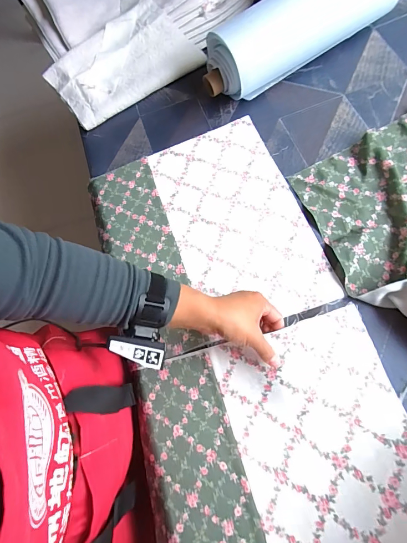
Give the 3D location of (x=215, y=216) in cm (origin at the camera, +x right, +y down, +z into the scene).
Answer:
(1.8, -10.4, 56.4)

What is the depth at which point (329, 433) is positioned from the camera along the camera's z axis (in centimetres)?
47.3

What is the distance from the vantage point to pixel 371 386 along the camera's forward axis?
46.9 cm

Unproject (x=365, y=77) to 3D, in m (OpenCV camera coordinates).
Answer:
(0.298, -0.369, 0.596)

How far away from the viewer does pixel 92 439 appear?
0.385 metres

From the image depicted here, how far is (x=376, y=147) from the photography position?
1.756 feet

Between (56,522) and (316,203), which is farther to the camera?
(316,203)

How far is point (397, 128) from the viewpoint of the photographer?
1.846ft

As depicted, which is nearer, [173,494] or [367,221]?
[173,494]

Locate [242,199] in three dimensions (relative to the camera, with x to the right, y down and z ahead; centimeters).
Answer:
(6.3, -13.4, 56.7)

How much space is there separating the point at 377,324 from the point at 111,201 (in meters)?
0.474

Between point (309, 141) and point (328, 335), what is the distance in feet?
1.099

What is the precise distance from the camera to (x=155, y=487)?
1.610 feet

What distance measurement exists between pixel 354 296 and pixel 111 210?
426 millimetres

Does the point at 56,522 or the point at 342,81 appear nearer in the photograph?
the point at 56,522

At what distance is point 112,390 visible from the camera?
0.437 metres

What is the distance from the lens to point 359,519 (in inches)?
17.36

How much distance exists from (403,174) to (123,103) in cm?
53.3

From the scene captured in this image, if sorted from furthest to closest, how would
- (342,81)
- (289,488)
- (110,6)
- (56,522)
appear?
(110,6) → (342,81) → (289,488) → (56,522)

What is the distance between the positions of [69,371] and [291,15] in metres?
0.675

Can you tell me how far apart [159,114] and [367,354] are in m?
0.550

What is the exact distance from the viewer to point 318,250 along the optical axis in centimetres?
53.2

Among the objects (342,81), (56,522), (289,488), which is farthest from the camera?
(342,81)
